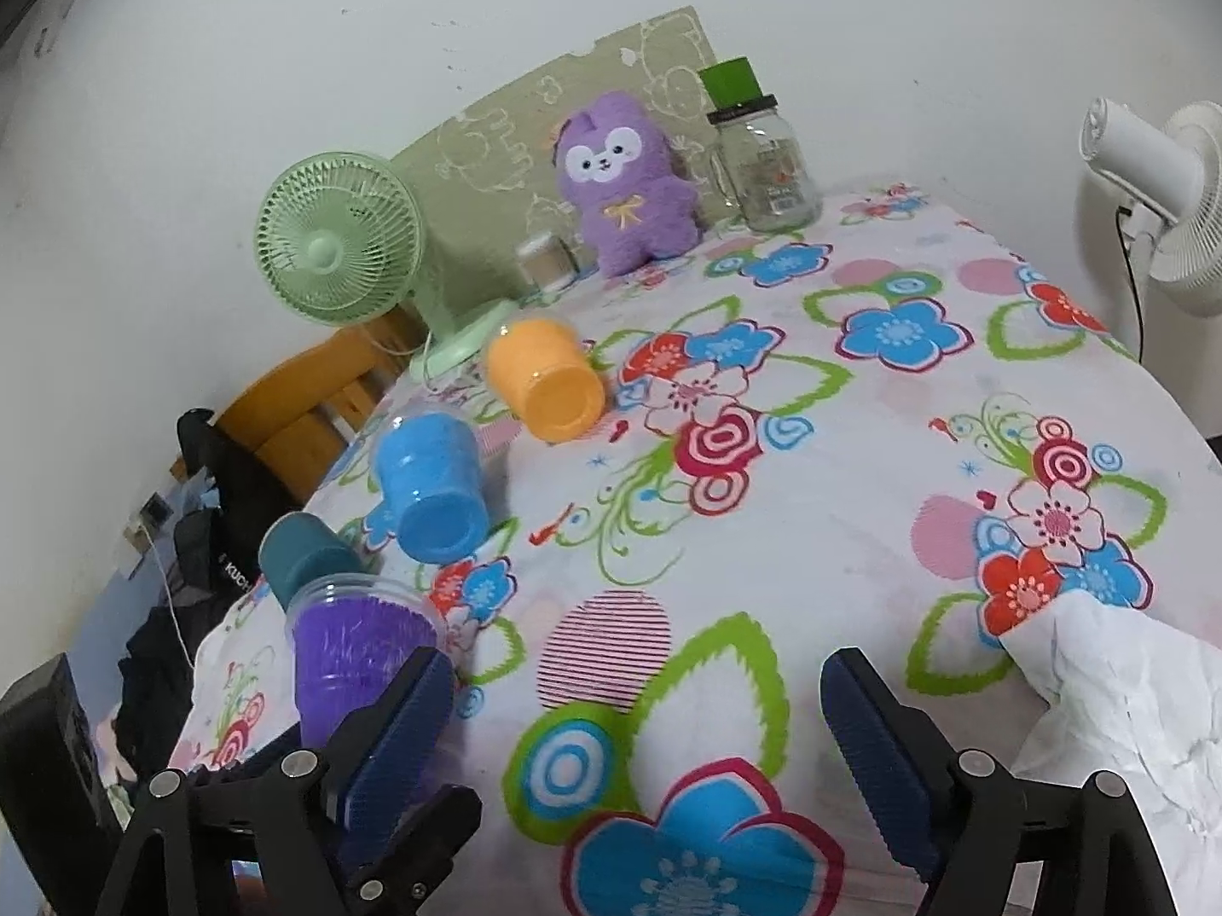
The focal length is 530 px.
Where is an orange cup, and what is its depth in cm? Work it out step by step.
Position in the image: (538, 369)
Edge pixels: (511, 408), (581, 346)
Apparent size = sqrt((581 - 511)**2 + (408 - 346)**2) = 94 px
Physical size ~ 5.8 cm
Depth = focal length * physical size / apparent size = 530 * 5.8 / 94 = 32.7 cm
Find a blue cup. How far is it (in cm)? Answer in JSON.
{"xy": [429, 473], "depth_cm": 26.9}
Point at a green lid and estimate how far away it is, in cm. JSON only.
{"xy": [732, 84], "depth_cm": 36.3}
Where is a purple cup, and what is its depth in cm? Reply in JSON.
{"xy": [353, 628], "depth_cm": 17.0}
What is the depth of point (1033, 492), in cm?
15.8
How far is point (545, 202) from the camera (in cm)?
59.6
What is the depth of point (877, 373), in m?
0.24
